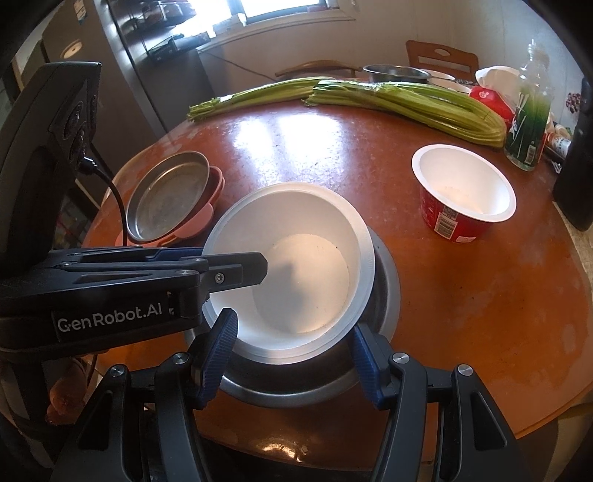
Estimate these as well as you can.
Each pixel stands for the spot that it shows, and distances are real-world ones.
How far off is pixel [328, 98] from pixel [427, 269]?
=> Somewhere around 16.1 inches.
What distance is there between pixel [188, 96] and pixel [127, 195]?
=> About 35.1 inches apart.
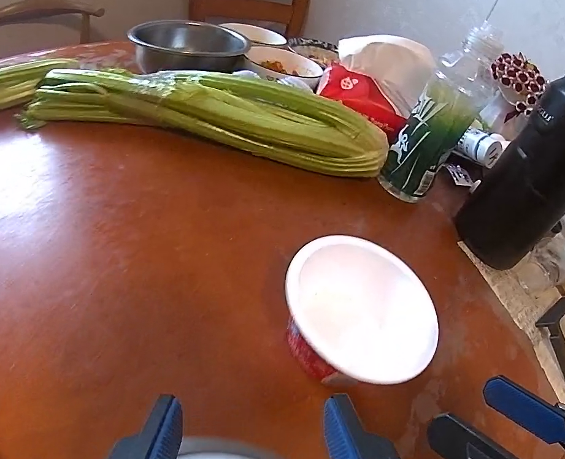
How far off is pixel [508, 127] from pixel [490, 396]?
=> Somewhere around 26.6 inches.
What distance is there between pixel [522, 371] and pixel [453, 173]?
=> About 12.0 inches apart.
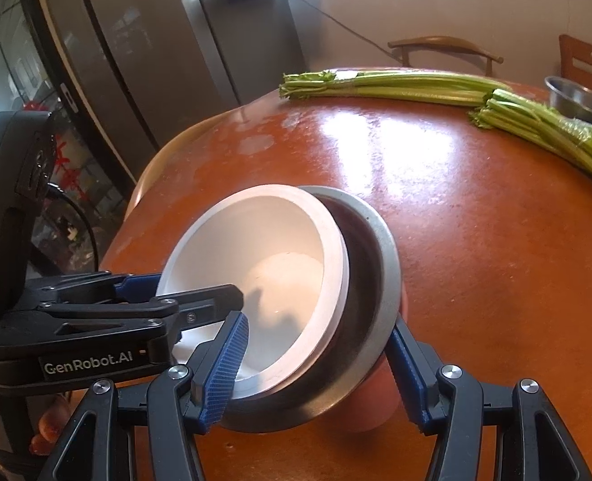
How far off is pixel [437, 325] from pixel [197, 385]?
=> Somewhere around 6.4 inches.
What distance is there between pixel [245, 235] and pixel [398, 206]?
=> About 6.2 inches apart.
